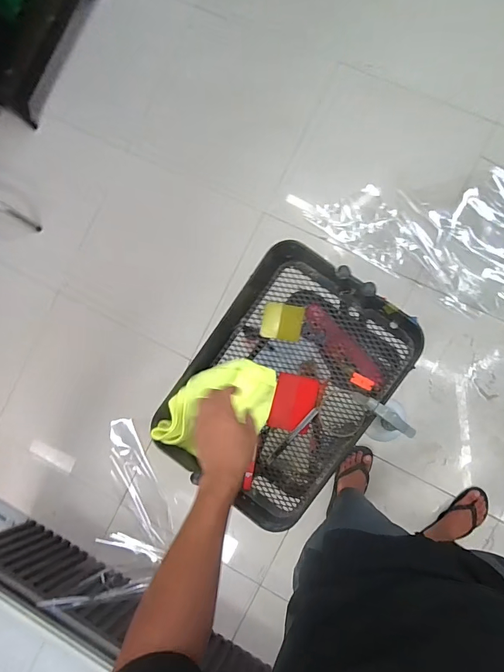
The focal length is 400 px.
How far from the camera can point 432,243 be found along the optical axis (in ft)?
4.541

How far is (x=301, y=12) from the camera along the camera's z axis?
1.682 m

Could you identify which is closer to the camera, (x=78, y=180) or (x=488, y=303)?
(x=488, y=303)

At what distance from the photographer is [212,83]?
5.571 feet

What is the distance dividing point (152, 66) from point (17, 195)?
0.690m

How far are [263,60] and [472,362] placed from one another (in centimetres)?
133.1

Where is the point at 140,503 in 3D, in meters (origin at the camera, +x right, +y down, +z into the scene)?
(-0.410, 0.629, 1.447)

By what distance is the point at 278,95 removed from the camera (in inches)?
65.05

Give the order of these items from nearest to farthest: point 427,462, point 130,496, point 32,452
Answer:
point 427,462
point 130,496
point 32,452

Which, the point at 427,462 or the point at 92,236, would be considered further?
the point at 92,236

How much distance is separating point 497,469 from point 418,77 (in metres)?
1.440

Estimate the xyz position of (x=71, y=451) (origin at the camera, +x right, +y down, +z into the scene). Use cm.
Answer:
(-70.1, 47.0, 159.4)

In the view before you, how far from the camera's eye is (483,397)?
4.216 feet

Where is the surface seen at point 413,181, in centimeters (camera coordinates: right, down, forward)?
(57.6, -52.1, 148.0)

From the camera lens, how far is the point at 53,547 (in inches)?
55.92

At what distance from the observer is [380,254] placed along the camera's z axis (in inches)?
56.10

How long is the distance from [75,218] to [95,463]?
937mm

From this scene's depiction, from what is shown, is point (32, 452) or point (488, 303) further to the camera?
point (32, 452)

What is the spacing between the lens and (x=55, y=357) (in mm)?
1643

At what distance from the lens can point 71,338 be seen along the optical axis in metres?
1.640

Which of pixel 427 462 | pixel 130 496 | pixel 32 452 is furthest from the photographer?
pixel 32 452

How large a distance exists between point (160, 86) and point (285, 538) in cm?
171.5

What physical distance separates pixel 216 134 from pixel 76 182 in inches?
21.64
